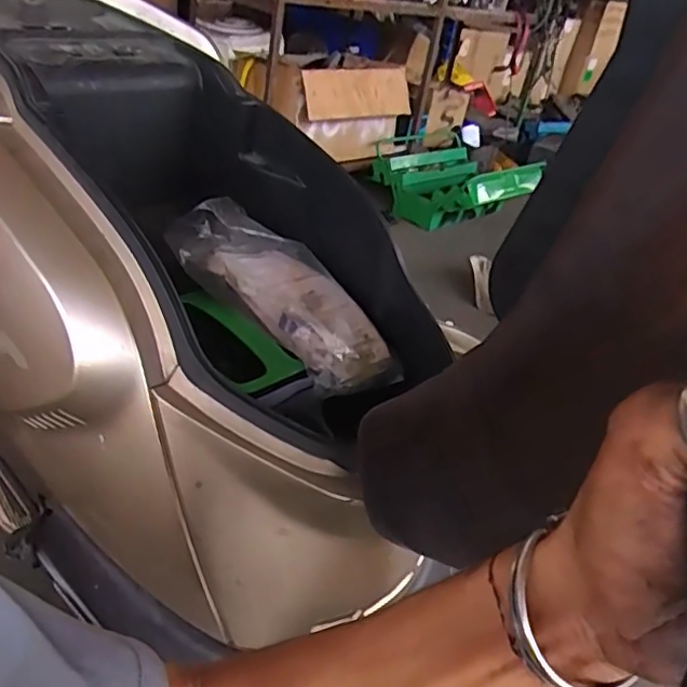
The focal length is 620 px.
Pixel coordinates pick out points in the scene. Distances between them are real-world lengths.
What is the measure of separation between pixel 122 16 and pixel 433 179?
2.084 metres

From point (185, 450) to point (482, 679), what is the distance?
1.067 ft

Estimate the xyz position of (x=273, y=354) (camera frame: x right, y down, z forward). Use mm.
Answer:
(-72, 12, 633)

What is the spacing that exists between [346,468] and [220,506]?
0.357ft

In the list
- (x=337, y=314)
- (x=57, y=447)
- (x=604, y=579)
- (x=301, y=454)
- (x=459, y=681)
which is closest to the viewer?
(x=604, y=579)

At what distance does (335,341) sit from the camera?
2.051 feet

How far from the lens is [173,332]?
49.7 centimetres

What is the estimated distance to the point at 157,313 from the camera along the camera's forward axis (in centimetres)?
49.9

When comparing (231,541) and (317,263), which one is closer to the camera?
(231,541)

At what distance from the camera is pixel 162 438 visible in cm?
49.7

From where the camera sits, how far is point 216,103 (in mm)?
745

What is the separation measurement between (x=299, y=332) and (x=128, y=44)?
1.337 feet

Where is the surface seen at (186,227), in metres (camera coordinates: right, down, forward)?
(-0.170, -0.125, 0.665)

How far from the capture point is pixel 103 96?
68.3 cm

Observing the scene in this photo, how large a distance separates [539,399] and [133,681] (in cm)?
22.2

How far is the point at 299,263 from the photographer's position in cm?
71.6

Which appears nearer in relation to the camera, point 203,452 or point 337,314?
point 203,452

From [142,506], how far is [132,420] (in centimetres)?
11.0

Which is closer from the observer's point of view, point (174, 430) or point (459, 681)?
point (459, 681)

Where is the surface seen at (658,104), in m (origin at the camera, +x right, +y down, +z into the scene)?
(0.098, -0.074, 0.199)

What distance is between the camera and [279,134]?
74.5 cm

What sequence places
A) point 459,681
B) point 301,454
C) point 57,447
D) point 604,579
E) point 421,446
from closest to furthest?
1. point 604,579
2. point 459,681
3. point 421,446
4. point 301,454
5. point 57,447

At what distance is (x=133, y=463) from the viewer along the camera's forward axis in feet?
1.714
